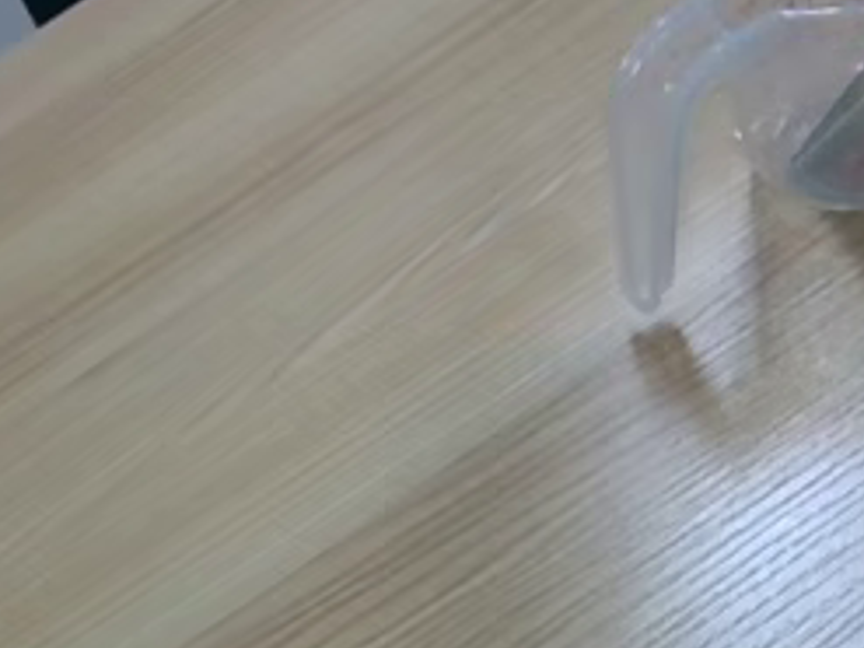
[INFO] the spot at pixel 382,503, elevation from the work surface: 0.0 cm
